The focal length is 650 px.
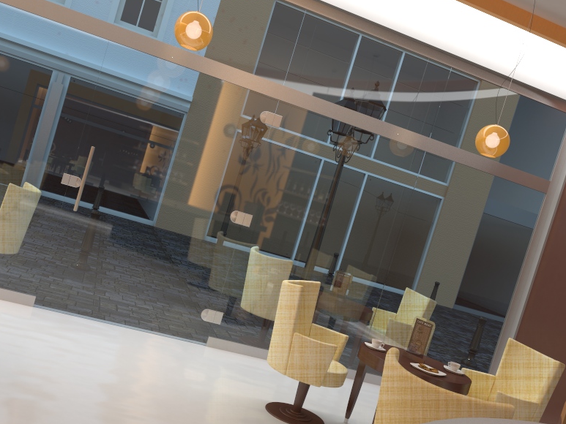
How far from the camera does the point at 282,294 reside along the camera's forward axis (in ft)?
15.9

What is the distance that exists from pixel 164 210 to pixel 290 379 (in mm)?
1977

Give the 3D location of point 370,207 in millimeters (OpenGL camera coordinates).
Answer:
(890, 47, -6635)

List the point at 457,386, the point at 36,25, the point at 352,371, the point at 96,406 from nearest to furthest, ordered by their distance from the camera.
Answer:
the point at 96,406 < the point at 457,386 < the point at 36,25 < the point at 352,371

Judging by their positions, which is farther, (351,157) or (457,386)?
(351,157)

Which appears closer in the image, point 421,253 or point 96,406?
point 96,406

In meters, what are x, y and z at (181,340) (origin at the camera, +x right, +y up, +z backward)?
(-0.98, -1.25, -6.25)

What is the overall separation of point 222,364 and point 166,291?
91 cm

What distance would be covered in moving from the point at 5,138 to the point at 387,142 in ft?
11.8

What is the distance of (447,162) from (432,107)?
60 cm

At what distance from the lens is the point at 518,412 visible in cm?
473

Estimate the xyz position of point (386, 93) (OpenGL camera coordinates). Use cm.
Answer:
(104, 119, -657)

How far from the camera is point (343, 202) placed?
21.5 ft

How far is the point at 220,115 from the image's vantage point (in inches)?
243

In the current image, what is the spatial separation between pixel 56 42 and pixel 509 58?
175 inches

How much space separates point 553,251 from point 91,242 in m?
4.77

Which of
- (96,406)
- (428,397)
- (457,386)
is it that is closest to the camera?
(428,397)

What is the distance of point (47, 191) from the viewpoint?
582cm

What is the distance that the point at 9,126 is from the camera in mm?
5698

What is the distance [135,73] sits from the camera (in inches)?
234

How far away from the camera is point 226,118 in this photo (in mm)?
6180

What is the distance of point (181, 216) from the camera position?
20.2ft

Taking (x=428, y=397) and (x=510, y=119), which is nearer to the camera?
(x=428, y=397)
